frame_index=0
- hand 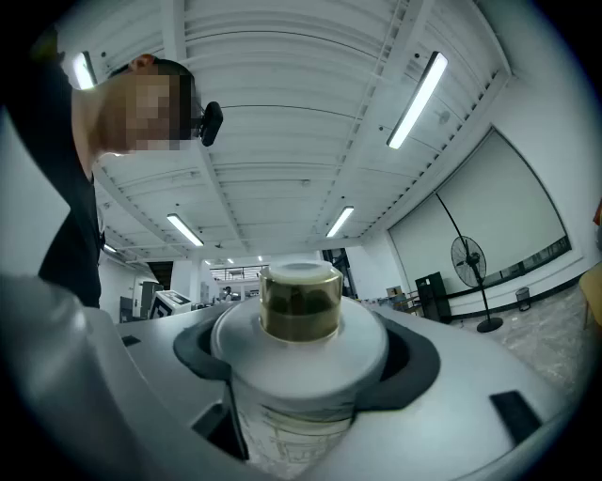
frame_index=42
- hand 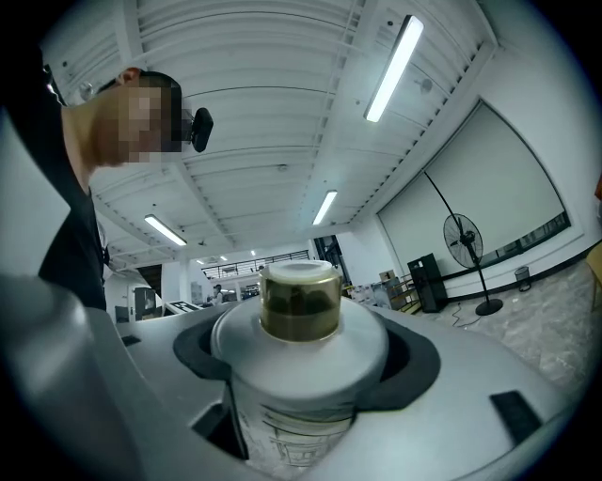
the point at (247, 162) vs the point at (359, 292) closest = point at (247, 162)
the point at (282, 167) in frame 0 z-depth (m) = 1.88
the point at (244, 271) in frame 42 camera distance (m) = 5.10
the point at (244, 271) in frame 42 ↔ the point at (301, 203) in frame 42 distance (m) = 3.61
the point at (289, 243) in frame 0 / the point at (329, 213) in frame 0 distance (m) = 1.76
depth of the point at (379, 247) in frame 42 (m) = 3.65
